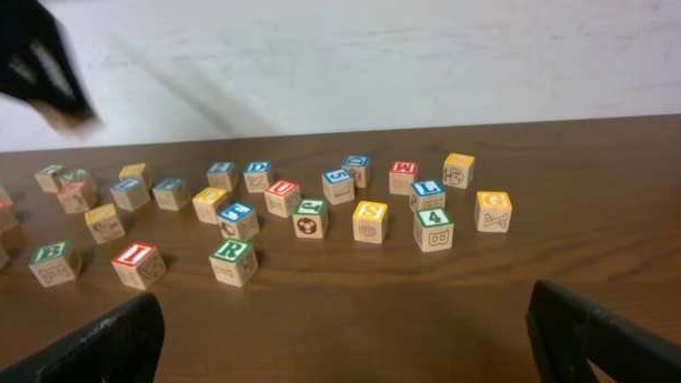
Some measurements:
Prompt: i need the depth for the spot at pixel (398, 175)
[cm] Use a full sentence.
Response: The image puts the spot at pixel (398, 175) at a depth of 43.0 cm.

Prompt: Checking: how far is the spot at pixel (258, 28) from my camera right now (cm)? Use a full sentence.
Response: The estimated depth of the spot at pixel (258, 28) from the camera is 53.7 cm.

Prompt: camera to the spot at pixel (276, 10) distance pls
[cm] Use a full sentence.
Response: The spot at pixel (276, 10) lies at roughly 52.3 cm from the camera.

